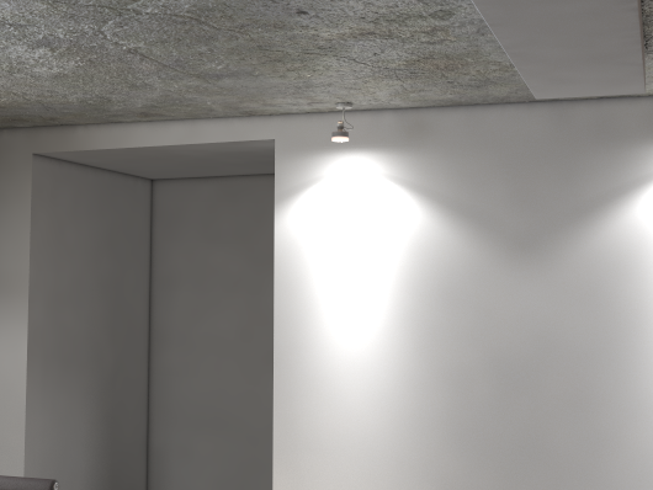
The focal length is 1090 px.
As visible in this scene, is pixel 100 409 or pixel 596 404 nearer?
pixel 596 404

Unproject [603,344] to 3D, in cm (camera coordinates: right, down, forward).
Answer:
(114, 41, 459)

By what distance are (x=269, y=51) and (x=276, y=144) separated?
1368 millimetres

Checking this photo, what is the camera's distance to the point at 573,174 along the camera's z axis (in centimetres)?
465

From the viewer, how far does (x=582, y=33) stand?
9.41ft

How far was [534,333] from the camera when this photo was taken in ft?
15.3

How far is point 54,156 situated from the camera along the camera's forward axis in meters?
5.57

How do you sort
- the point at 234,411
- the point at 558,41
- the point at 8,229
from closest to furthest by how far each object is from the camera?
the point at 558,41 → the point at 8,229 → the point at 234,411

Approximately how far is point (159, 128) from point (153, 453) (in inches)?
91.5

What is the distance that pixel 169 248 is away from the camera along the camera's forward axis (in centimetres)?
667

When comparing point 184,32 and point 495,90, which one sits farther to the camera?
point 495,90

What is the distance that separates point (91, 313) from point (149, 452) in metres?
1.12

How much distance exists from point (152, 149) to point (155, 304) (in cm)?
159

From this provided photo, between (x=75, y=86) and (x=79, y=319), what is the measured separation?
1.87 meters

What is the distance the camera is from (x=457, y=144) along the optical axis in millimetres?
4798

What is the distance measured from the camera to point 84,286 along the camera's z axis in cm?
592

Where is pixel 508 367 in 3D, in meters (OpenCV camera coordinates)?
(0.77, 0.52, 4.70)

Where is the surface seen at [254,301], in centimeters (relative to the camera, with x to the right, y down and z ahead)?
(-43, 33, 650)

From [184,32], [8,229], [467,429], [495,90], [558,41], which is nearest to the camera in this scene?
[558,41]

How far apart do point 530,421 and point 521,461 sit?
169mm

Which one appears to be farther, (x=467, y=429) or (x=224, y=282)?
(x=224, y=282)

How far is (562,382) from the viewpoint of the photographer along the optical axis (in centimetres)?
463

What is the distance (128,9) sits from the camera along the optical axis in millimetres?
3144
